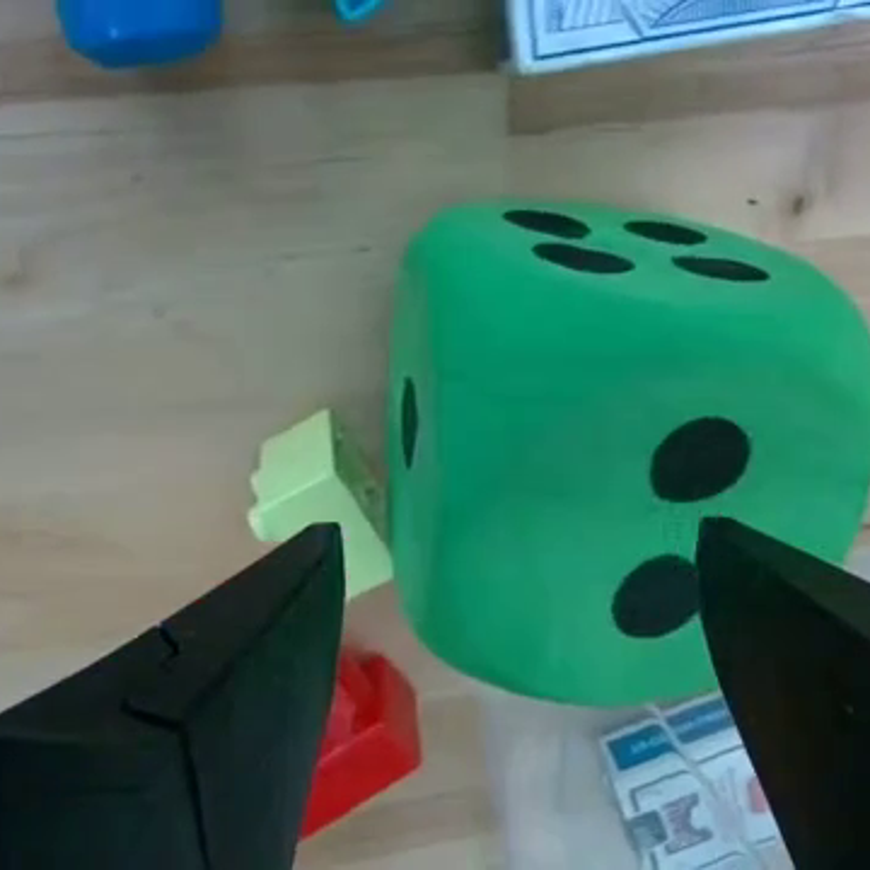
Sweeping your gaze from the left side of the picture, which of the pale green block near (312, 482) or the green die near (636, 363) would you notice later?
The green die
If a cloth were dragged sideways across the view toward the right, which would be the final one it met, the pale green block near (312, 482) or the green die near (636, 363)?
The green die
